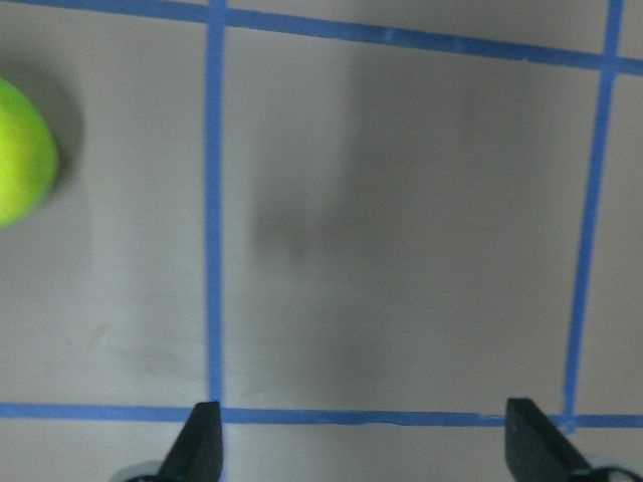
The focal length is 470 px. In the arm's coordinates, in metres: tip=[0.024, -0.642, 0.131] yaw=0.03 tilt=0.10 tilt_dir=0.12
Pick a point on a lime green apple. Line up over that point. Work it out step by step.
Lime green apple: pixel (27, 145)
Spot straight below the gripper: (324, 312)
Gap right in the picture: about -0.144 m
Gap up in the picture: about 0.100 m
Picture right, in the arm's axes = (cos(yaw), sin(yaw)) = (cos(0.03), sin(0.03)) = (1.000, 0.030)
Picture up, in the arm's axes = (-sin(yaw), cos(yaw)) = (-0.030, 1.000)
Move = gap right * picture right + gap up * picture up = -0.144 * (1.000, 0.030) + 0.100 * (-0.030, 1.000) = (-0.147, 0.096) m
Goal = tip + move = (0.024, -0.642) + (-0.147, 0.096) = (-0.123, -0.546) m
Length of the move = sqrt((-0.147)^2 + 0.096^2) = 0.176 m
Lined up already (within 0.02 m)? 0.176 >= 0.02, so no
